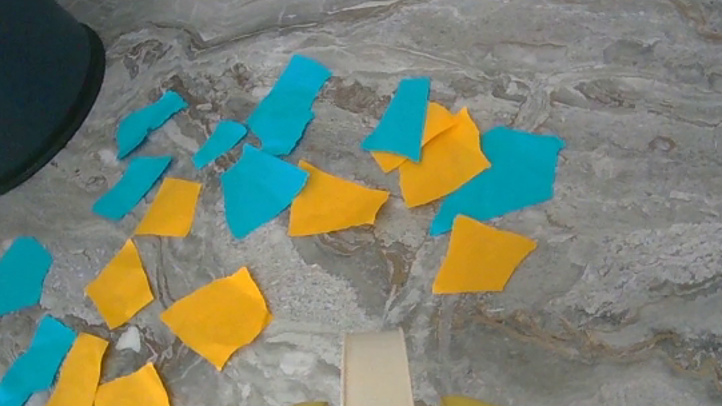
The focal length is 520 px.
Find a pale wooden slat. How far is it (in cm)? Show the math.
Position in the image: (379, 393)
Endpoints: (342, 395), (413, 395)
Size in the image = 413 − 342 = 71 px
Actual size ≈ 2.2 cm
Distance = focal length × actual size / size in the image = 520 × 2.2 / 71 = 16.1 cm
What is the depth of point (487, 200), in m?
0.33
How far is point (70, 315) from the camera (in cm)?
39.3
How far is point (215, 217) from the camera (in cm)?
39.4
